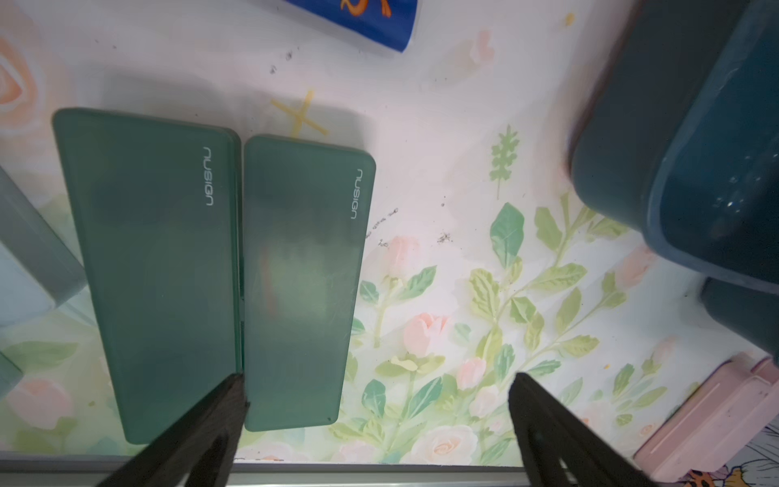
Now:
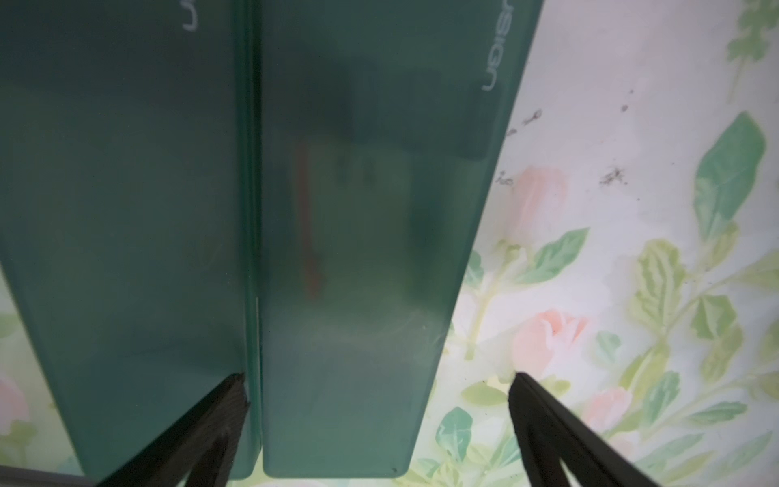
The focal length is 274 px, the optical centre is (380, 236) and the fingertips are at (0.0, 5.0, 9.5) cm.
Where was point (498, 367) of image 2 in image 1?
[397, 351]
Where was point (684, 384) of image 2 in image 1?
[516, 351]
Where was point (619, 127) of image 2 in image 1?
[442, 214]
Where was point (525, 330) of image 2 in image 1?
[409, 326]
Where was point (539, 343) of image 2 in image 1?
[420, 334]
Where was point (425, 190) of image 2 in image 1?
[329, 261]
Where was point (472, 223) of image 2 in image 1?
[356, 276]
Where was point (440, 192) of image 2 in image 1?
[338, 261]
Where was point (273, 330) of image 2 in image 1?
[250, 339]
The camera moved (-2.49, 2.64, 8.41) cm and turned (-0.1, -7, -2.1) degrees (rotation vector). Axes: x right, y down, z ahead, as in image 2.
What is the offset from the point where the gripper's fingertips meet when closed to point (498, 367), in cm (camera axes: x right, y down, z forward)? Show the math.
Same point in image 1: (397, 351)
Lens distortion: small
Without the rotation = (397, 351) rotated by (0.1, 7, 2.1) degrees = (427, 353)
Shift in x = 427 - 498 = -71 px
Pixels from centre = 427 - 380 = 47 px
Depth = (focal length × move right - pixels from centre × move ahead) / shift = (274 × (-2.49) - 47 × 8.41) / (-71) = (-682.26 - 395.27) / (-71) = -1077.53 / (-71) = 15.2 cm
Right of the camera ≈ 6.6 cm
Down from the camera ≈ 6.9 cm
From the fingertips = (right, down, depth) - fingertips = (6.6, 6.9, 15.2) - (0.0, 5.0, 9.5) = (6.6, 1.9, 5.7) cm
Between the fingers? no
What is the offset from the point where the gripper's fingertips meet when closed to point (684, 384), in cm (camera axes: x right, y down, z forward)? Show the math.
Same point in image 1: (516, 351)
Lens distortion: small
Without the rotation = (516, 351) rotated by (0.1, 7, 2.1) degrees = (556, 365)
Shift in x = 556 - 684 = -128 px
Pixels from centre = 556 - 380 = 176 px
Depth = (focal length × move right - pixels from centre × move ahead) / shift = (274 × (-2.49) - 176 × 8.41) / (-128) = (-682.26 - 1480.16) / (-128) = -2162.42 / (-128) = 16.9 cm
Right of the camera ≈ 18.8 cm
Down from the camera ≈ 8.6 cm
From the fingertips = (right, down, depth) - fingertips = (18.8, 8.6, 16.9) - (0.0, 5.0, 9.5) = (18.8, 3.6, 7.4) cm
Between the fingers? no
